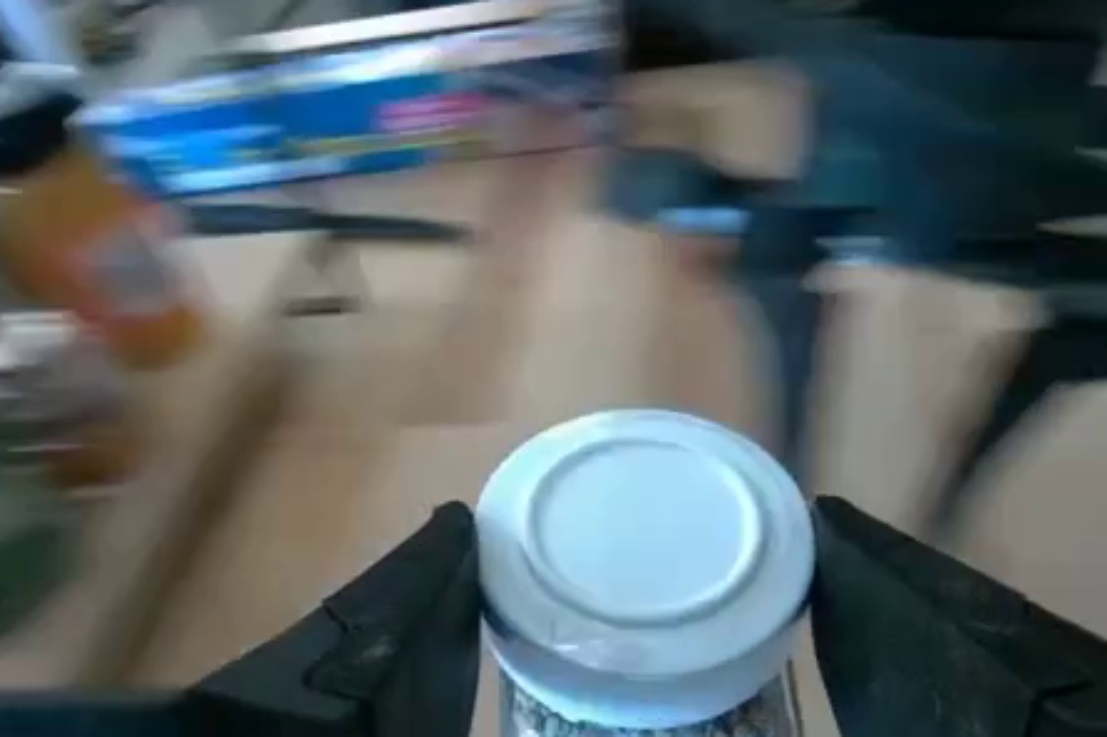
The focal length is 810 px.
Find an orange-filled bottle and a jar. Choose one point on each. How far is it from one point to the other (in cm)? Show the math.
Orange-filled bottle: at (80, 234), depth ≈ 28.7 cm
Jar: at (644, 514), depth ≈ 9.4 cm
Gap across the image ≈ 19.7 cm
Depth gap = 28.7 − 9.4 = 19.3 cm
Straight-line distance = √(gap across the image² + depth gap²) = √(19.7² + 19.3²) = 27.6 cm
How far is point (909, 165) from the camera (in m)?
0.142
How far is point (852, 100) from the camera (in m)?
0.142
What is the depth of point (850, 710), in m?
0.087
